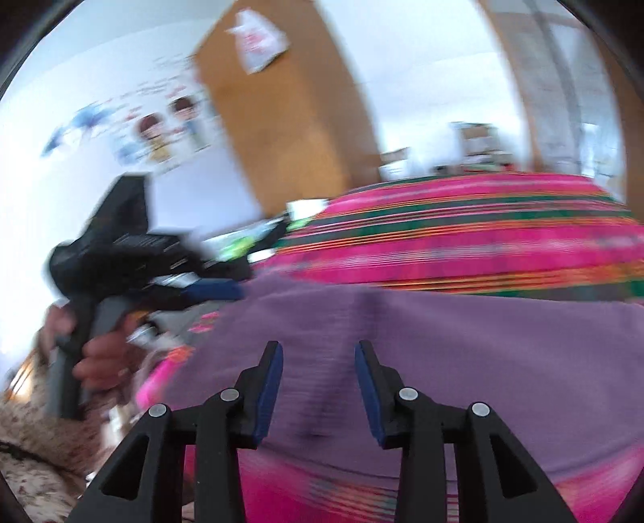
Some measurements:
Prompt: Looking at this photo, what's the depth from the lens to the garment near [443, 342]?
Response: 16.3 centimeters.

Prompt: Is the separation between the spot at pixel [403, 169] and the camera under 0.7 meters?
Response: No.

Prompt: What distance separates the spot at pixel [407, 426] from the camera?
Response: 6.5 centimeters.

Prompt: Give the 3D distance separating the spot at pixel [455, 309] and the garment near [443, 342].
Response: 3.8 centimeters.

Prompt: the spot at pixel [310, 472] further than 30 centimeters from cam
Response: No.

